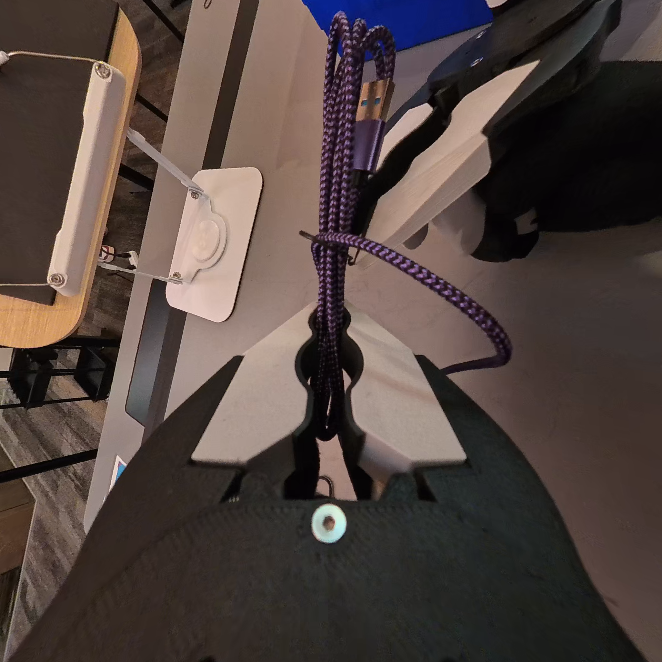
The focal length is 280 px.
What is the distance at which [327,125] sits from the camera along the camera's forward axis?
0.10 m

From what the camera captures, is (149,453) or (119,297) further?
(119,297)

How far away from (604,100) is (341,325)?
0.483 feet

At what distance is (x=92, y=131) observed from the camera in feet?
0.81

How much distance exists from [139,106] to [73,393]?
2.23m

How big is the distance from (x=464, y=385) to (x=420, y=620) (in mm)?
234

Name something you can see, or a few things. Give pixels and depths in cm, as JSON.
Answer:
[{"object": "blue-tongued metal plug", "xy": [372, 103], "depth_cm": 9.8}]

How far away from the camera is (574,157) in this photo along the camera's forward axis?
0.429 feet

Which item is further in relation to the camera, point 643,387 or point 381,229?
point 643,387

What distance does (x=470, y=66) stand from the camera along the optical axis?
0.13 meters

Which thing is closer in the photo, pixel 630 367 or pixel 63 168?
pixel 630 367

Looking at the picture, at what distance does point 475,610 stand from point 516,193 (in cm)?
16.2

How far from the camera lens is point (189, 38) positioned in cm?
50.7

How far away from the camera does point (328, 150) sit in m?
0.10

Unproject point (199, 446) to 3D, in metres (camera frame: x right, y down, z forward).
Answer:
(-0.031, 0.028, 0.066)

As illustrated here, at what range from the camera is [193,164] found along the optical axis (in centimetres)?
47.0

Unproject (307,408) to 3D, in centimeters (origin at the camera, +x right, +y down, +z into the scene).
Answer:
(-0.7, 2.1, 7.5)

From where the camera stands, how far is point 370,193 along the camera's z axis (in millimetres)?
137
